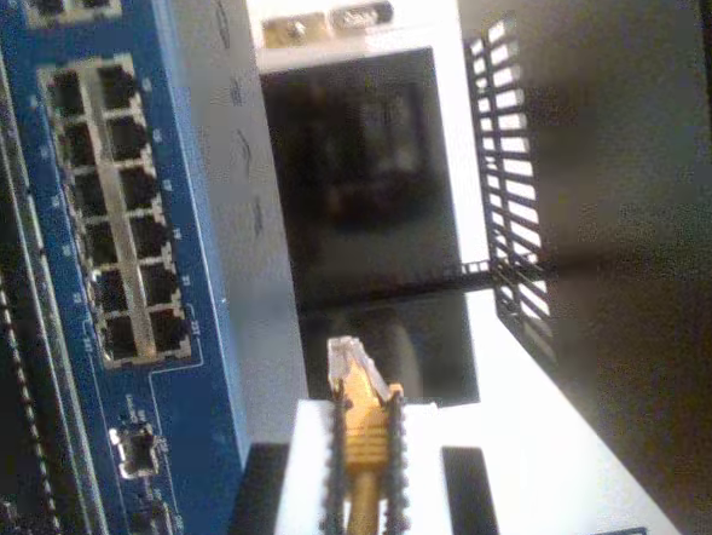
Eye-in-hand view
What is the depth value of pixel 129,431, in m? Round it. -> 0.22 m
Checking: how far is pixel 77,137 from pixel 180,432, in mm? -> 90 mm
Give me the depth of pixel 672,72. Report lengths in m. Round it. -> 0.24 m
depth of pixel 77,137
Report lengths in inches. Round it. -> 8 in
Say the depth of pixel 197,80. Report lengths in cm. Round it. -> 24 cm
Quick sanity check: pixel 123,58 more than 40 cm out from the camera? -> No
